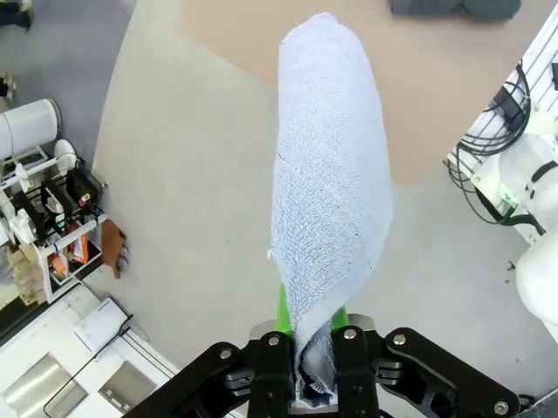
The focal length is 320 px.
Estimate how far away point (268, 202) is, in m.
1.703
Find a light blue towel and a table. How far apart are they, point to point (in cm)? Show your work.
Light blue towel: at (327, 192), depth ≈ 13.7 cm
Table: at (453, 78), depth ≈ 42.2 cm
Gap in the image plane ≈ 33.4 cm
Depth gap = 42.2 − 13.7 = 28.5 cm
Distance = √(gap in the image plane² + depth gap²) = √(33.4² + 28.5²) = 43.9 cm
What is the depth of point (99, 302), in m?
3.177
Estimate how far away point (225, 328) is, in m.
2.399
